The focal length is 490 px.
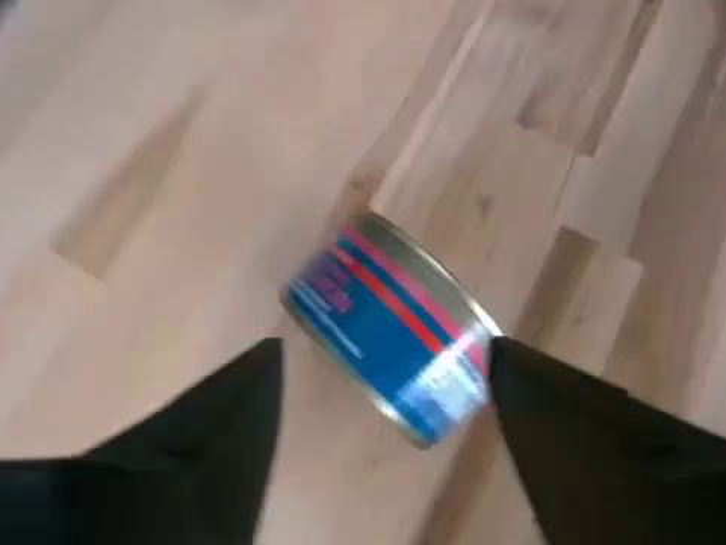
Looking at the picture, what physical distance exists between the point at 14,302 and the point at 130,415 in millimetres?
79

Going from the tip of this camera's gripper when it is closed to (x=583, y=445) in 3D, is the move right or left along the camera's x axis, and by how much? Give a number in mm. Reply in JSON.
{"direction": "right", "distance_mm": 25}

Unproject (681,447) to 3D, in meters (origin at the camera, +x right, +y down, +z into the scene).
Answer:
(0.040, 0.022, 0.062)

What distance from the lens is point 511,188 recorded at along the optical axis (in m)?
0.25

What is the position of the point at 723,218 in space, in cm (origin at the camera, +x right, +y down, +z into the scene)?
(18.2, -2.7, 25.2)

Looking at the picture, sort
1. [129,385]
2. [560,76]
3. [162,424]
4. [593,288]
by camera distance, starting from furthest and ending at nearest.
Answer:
[560,76] > [593,288] > [129,385] > [162,424]

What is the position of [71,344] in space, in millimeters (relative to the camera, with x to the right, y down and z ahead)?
(-136, 33, 222)

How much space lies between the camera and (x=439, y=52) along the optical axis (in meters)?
0.27

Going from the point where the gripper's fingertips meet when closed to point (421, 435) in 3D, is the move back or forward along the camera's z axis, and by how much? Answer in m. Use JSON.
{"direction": "forward", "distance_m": 0.047}

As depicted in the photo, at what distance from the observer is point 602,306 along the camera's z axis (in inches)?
9.39

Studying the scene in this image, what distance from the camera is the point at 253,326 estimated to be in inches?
8.98

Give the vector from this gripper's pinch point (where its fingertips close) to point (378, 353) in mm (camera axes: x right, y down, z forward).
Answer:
(-2, 6, 40)

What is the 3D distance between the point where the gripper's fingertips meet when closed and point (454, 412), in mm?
59

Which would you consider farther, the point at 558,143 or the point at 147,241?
the point at 558,143

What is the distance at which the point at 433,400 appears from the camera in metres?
0.15

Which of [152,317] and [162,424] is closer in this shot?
[162,424]

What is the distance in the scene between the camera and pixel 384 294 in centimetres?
15.2

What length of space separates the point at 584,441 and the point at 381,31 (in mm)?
253

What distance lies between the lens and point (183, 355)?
0.733 feet

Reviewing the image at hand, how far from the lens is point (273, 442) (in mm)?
93

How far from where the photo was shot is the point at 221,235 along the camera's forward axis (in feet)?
0.78

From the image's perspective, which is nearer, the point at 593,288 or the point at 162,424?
the point at 162,424

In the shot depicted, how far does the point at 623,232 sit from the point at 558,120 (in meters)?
0.07

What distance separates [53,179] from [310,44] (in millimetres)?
151

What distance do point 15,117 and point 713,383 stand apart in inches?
14.53

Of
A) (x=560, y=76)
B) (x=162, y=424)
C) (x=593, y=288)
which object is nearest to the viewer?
(x=162, y=424)

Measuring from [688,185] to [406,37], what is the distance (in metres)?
0.17
